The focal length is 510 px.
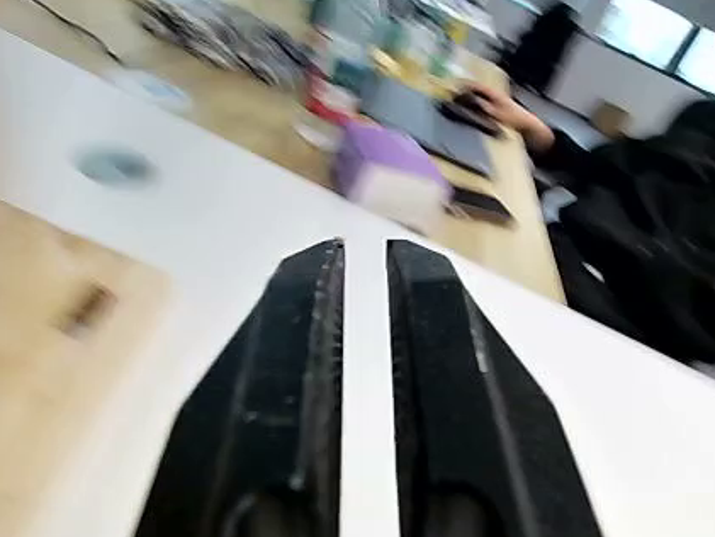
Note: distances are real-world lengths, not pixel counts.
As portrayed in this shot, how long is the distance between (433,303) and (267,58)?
806 millimetres

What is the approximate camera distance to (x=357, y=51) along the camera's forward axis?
1.964 ft

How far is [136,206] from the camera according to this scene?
382 mm

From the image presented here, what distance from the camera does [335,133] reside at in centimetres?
65.1

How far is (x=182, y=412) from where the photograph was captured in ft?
0.206

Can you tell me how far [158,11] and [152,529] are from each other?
0.854m

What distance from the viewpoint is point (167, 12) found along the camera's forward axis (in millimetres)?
741

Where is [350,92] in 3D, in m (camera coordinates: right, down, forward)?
(-0.008, -0.219, 0.628)

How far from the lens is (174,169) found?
44.1cm

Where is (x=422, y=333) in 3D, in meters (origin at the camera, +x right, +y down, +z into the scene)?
(0.008, 0.008, 0.067)

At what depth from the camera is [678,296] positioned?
0.971 m

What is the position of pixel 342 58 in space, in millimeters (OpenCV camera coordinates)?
(-18, -250, 598)

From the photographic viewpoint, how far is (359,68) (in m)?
0.612

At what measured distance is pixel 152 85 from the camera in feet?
1.875
